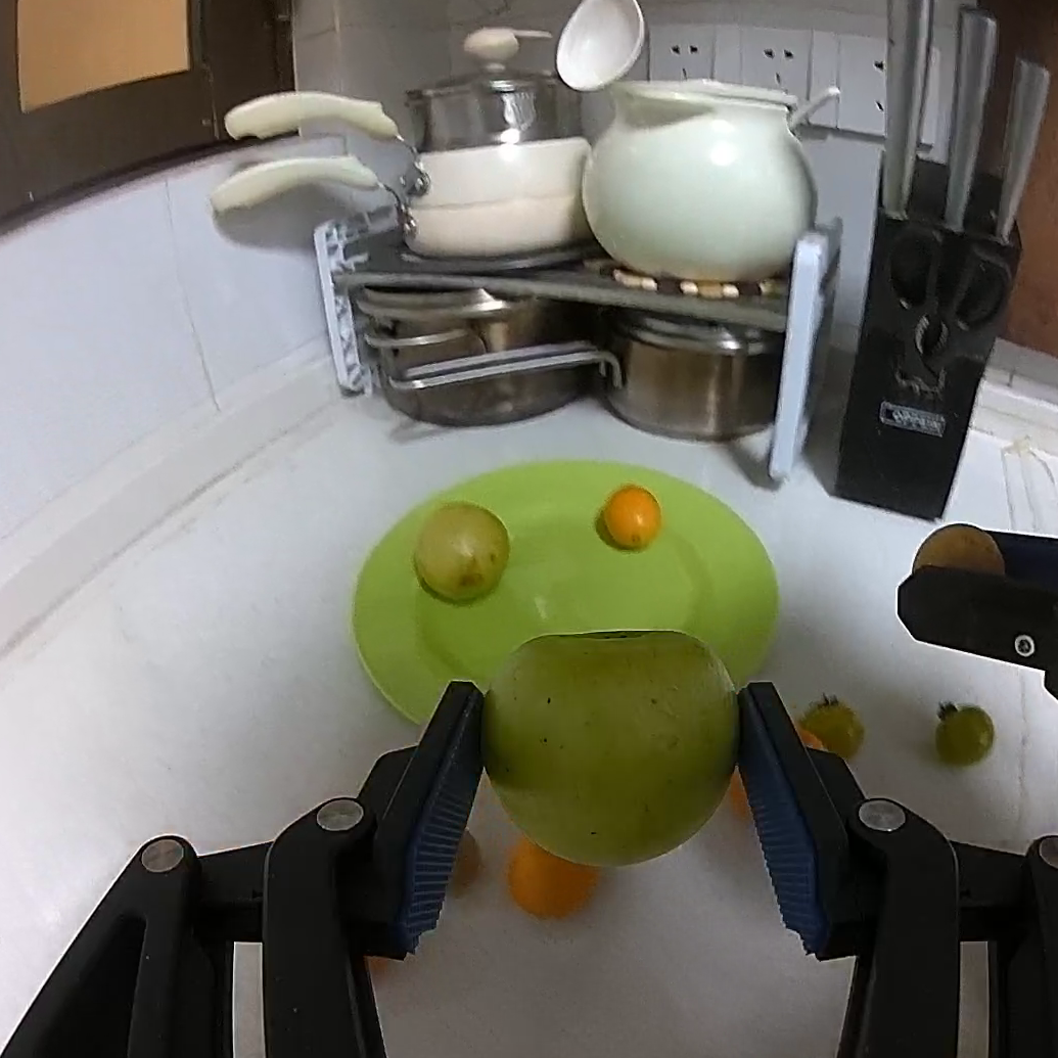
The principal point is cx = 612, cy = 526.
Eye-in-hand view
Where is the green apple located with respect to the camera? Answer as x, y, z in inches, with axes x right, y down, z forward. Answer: 0.0, 1.3, 3.8
